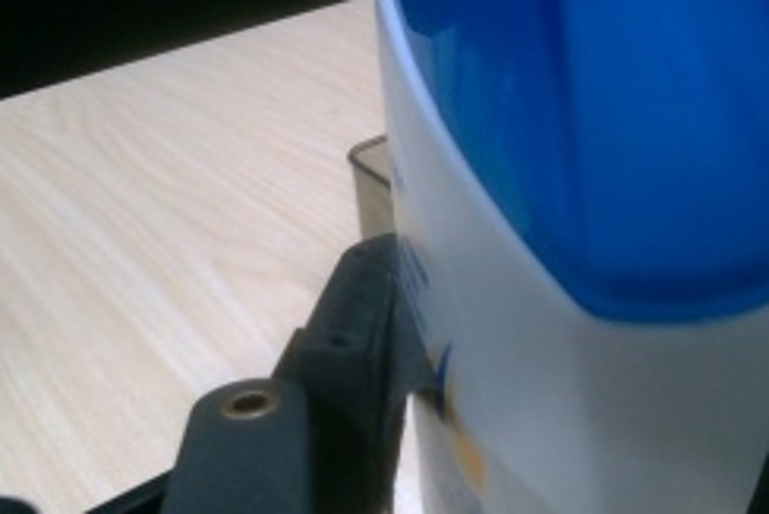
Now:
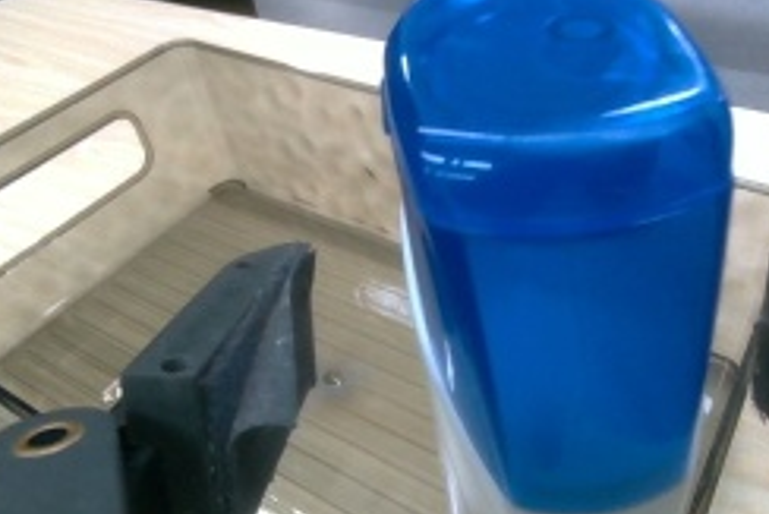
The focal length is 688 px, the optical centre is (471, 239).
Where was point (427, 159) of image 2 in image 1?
moved
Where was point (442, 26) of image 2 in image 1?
moved
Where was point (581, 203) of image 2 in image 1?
moved
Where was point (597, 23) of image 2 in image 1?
moved
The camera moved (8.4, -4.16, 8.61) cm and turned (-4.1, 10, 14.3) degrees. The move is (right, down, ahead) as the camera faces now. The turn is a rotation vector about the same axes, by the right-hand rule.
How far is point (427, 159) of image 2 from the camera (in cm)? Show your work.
In image 1: it moved, so can't triangulate
Depth ~ 5.9 cm
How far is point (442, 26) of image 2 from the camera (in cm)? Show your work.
In image 1: it moved, so can't triangulate
Depth ~ 7.2 cm
